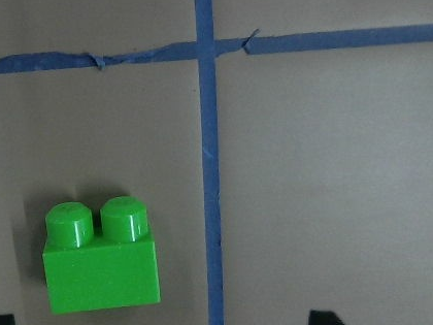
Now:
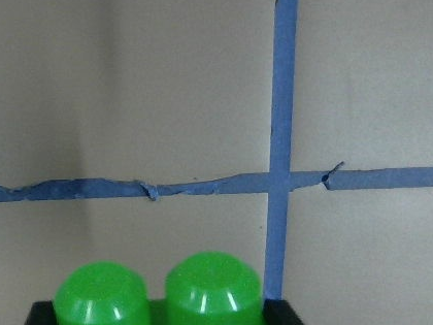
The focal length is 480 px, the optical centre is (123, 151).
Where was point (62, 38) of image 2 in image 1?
out of view
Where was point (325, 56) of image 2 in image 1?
out of view
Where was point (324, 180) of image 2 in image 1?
[244, 45]
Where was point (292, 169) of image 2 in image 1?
[216, 37]
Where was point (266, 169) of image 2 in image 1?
[194, 38]
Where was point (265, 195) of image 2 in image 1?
[195, 61]
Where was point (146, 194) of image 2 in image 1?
[95, 64]
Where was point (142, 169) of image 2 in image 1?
[89, 42]
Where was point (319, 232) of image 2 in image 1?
[244, 94]
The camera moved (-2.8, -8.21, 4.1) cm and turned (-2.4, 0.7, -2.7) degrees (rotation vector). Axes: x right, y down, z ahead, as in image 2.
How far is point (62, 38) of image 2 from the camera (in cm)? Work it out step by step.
Same point in image 1: out of view, so can't triangulate
Depth ≈ 20.9 cm
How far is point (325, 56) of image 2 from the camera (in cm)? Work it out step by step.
Same point in image 1: out of view, so can't triangulate
Depth ≈ 21.6 cm
